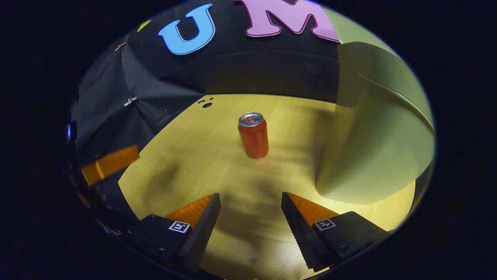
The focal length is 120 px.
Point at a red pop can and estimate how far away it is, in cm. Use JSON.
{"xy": [253, 135], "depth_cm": 25.9}
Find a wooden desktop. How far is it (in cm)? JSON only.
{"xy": [186, 155], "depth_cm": 37.3}
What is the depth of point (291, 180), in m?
0.252
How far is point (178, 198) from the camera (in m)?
0.263
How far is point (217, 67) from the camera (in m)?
0.457
